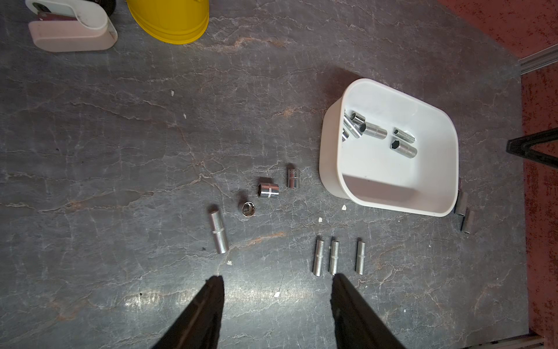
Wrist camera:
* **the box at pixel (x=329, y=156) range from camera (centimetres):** 27.1
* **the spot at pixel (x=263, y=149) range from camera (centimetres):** 28.0
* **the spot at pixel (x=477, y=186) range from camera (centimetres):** 46.4
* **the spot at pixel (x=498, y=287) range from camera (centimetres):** 46.6
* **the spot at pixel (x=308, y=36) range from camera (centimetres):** 32.2
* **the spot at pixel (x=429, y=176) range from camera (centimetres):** 36.6
